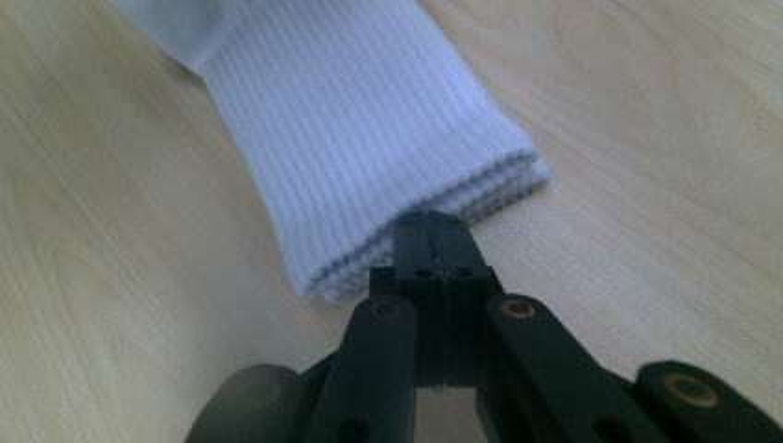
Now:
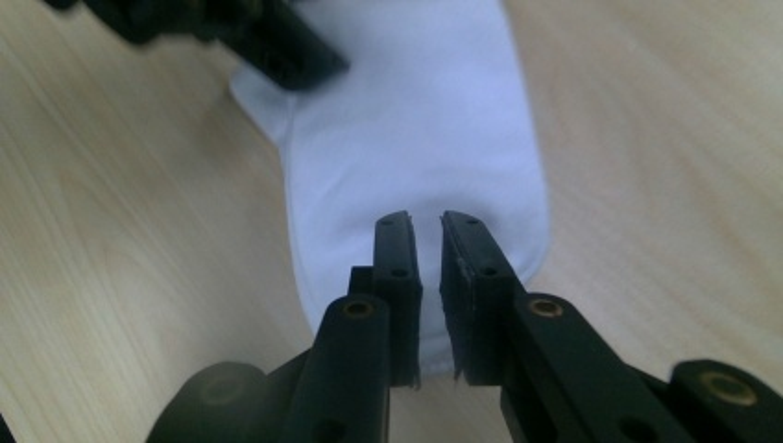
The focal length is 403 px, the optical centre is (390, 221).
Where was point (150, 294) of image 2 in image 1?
[101, 298]
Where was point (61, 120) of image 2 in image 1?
[16, 119]
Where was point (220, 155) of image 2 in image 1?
[176, 137]
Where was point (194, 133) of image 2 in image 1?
[150, 116]
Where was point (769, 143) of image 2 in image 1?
out of view
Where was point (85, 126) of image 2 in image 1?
[39, 122]
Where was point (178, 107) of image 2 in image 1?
[133, 91]
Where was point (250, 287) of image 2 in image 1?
[209, 281]
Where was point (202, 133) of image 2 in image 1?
[157, 115]
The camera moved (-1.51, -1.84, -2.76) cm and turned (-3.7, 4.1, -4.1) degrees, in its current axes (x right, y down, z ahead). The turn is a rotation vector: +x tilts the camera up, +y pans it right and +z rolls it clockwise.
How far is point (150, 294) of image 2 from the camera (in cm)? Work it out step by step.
Same point in image 1: (101, 298)
Lens distortion: small
Without the rotation = (101, 298) rotated by (3.7, -4.1, 4.1) degrees = (54, 252)
Shift in x = 54 − 150 = -96 px
Pixels from centre = 54 − 390 = -336 px
Depth = (focal length × move right − pixels from centre × move ahead) ÷ shift = (403 × (-1.51) − (-336) × (-2.76)) ÷ (-96) = (-608.53 − 927.36) ÷ (-96) = -1535.89 ÷ (-96) = 16.0 cm
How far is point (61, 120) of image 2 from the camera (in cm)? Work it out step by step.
Same point in image 1: (16, 119)
Lens distortion: small
Without the rotation = (16, 119) rotated by (3.7, -4.1, 4.1) degrees = (-41, 52)
Shift in x = -41 − 61 = -102 px
Pixels from centre = -41 − 390 = -431 px
Depth = (focal length × move right − pixels from centre × move ahead) ÷ shift = (403 × (-1.51) − (-431) × (-2.76)) ÷ (-102) = (-608.53 − 1189.56) ÷ (-102) = -1798.09 ÷ (-102) = 17.6 cm
